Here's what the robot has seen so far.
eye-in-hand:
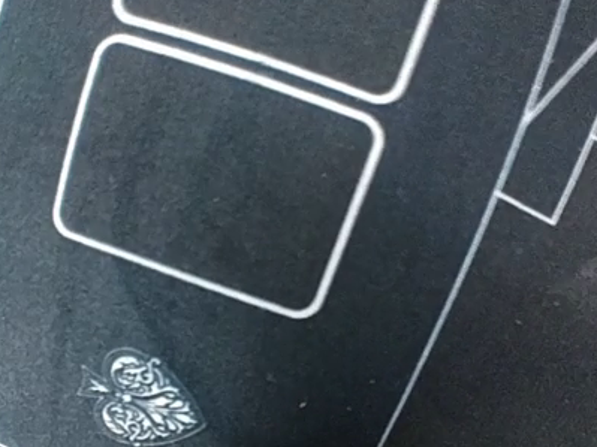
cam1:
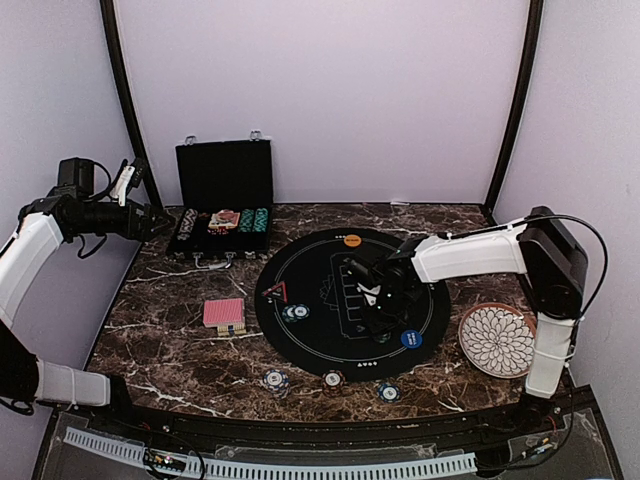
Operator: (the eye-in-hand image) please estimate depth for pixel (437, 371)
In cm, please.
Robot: 8.2
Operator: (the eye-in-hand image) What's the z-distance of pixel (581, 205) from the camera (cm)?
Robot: 7.6
